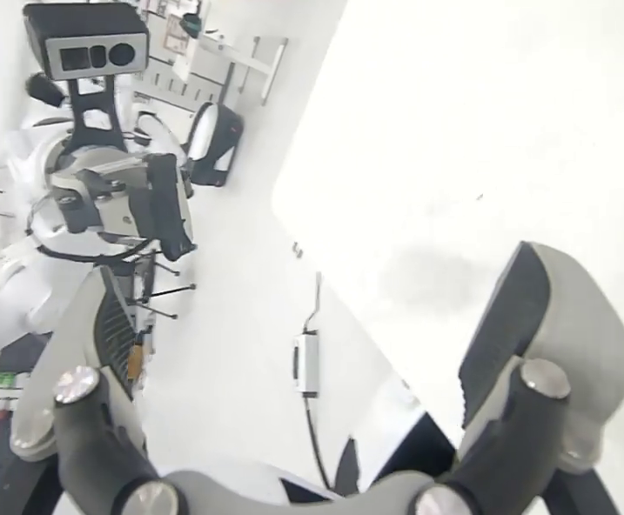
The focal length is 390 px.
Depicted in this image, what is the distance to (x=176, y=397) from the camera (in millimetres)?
3441

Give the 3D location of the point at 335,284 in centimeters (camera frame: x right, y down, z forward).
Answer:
(3.3, 3.7, 57.6)

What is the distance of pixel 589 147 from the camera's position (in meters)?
0.314

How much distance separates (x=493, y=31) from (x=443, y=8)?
10.5cm

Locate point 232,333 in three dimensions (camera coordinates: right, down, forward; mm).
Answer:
(-538, 504, 2621)

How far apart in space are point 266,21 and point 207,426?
313.1 centimetres

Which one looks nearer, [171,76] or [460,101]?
[460,101]

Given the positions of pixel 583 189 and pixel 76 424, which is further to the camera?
pixel 583 189

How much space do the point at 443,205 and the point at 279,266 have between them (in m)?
1.806

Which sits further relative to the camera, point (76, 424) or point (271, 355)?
point (271, 355)

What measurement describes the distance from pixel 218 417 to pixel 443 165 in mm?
2559

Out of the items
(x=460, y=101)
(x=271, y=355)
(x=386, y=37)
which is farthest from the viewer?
(x=271, y=355)

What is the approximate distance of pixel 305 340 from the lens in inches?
68.75

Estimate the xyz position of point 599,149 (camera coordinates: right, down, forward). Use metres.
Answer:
(0.225, -0.086, 0.308)

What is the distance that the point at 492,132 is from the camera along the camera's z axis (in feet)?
1.285

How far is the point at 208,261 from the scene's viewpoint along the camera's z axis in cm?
331.4

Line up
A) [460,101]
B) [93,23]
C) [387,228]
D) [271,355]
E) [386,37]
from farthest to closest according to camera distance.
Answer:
1. [271,355]
2. [386,37]
3. [387,228]
4. [460,101]
5. [93,23]

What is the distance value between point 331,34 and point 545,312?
2.428 meters

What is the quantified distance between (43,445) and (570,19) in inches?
18.13

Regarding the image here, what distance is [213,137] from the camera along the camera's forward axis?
2.985 m

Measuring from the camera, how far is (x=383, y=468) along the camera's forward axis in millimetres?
829

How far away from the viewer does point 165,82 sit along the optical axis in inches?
124.54

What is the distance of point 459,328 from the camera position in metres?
0.389
